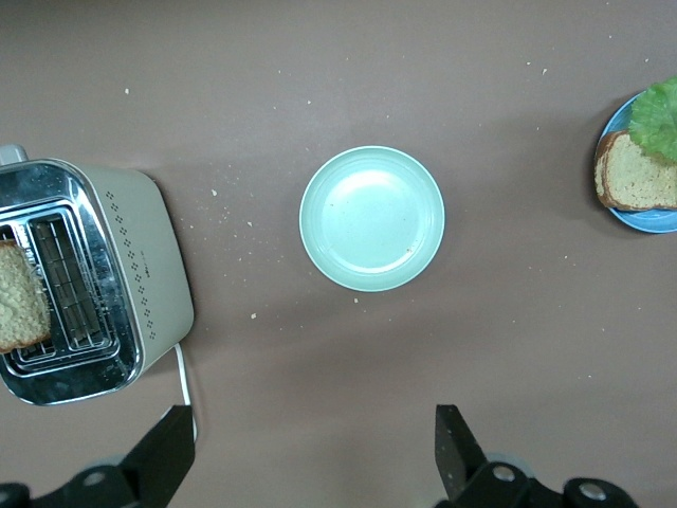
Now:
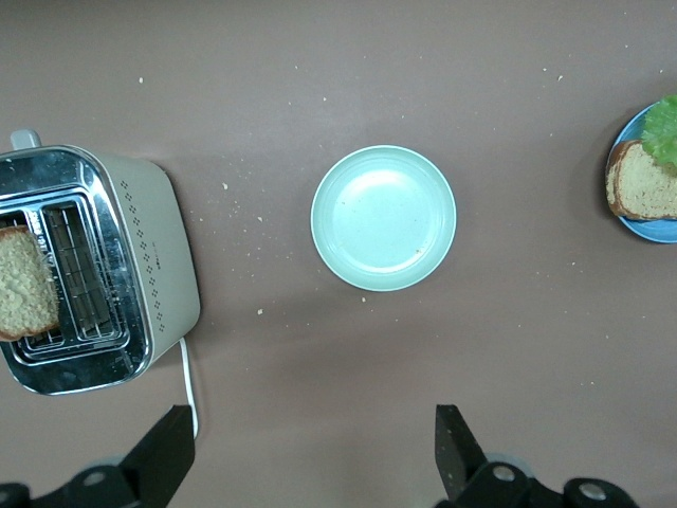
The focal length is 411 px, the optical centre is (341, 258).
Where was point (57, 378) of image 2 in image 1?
[50, 388]
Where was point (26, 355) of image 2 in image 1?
[20, 366]
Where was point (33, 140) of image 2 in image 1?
[19, 154]
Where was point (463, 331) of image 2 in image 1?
[457, 329]
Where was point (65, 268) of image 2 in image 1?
[54, 279]
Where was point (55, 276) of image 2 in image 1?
[44, 288]
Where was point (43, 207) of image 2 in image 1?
[30, 221]
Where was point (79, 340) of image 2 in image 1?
[71, 350]
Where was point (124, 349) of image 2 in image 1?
[115, 358]
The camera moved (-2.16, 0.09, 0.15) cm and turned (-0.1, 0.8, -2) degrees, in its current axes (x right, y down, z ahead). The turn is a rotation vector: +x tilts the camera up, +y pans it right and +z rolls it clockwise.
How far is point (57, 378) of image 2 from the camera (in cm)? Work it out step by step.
Match in image 1: (50, 388)
Lens distortion: small
Corrected for the turn = (50, 388) rotated by (0.1, -0.8, 2) degrees = (37, 378)
Shift in x = 37 - 57 = -20 px
Pixels from centre = 37 - 341 = -304 px
Depth = (focal length * move right - pixels from centre * move ahead) / shift = (411 * (-2.16) - (-304) * 0.15) / (-20) = (-887.76 - (-45.6)) / (-20) = -842.16 / (-20) = 42.1 cm
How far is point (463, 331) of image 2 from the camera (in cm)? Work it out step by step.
Match in image 1: (457, 329)
Lens distortion: small
Corrected for the turn = (457, 329) rotated by (0.1, -0.8, 2) degrees = (448, 332)
Shift in x = 448 - 463 = -15 px
Pixels from centre = 448 - 341 = 107 px
Depth = (focal length * move right - pixels from centre * move ahead) / shift = (411 * (-2.16) - 107 * 0.15) / (-15) = (-887.76 - 16.05) / (-15) = -903.81 / (-15) = 60.3 cm
